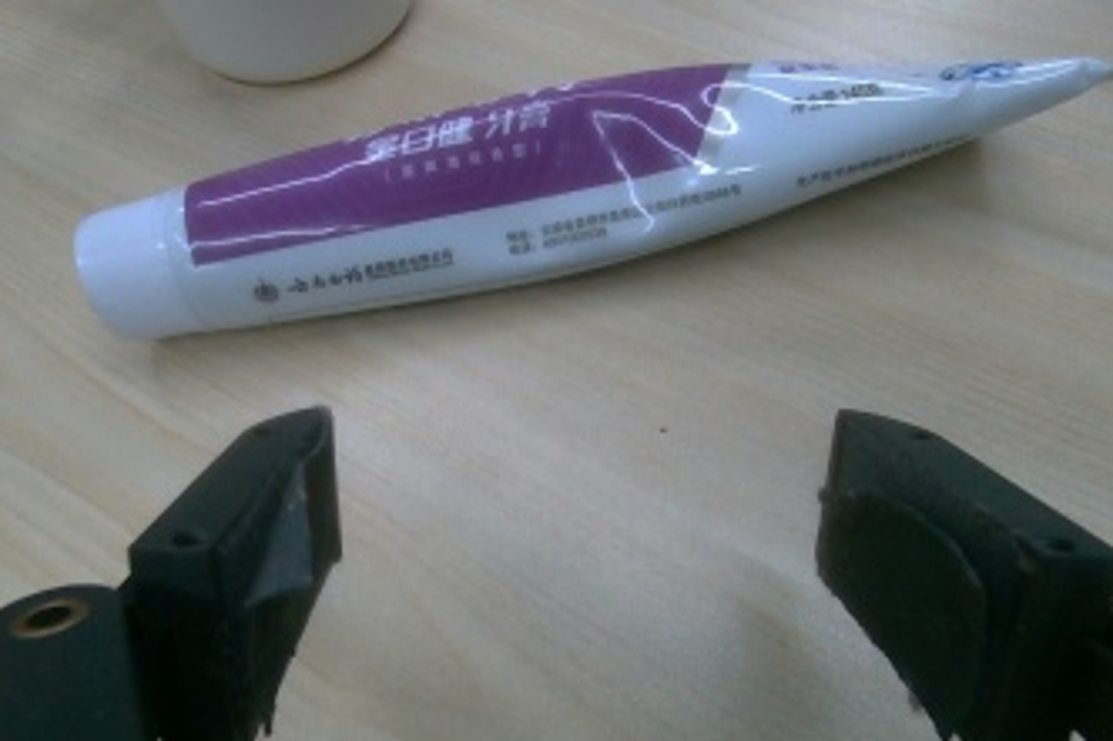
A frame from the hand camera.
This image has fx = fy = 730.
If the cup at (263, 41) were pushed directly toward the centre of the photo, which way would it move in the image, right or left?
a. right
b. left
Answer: a
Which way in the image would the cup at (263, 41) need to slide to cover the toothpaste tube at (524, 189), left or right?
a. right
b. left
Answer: a
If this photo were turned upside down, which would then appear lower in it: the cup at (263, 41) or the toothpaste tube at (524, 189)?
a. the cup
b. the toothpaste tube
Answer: a
